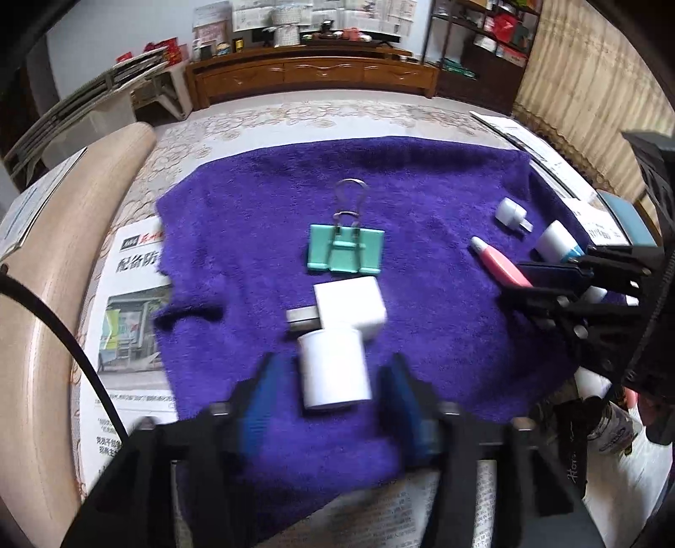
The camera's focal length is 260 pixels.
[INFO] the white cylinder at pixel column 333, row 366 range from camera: 10 cm
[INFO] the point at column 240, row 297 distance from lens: 14 cm
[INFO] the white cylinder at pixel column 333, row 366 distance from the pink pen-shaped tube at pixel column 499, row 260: 14 cm
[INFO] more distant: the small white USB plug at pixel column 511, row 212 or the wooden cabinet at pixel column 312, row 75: the wooden cabinet
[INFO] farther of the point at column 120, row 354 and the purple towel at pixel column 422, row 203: the purple towel at pixel column 422, row 203
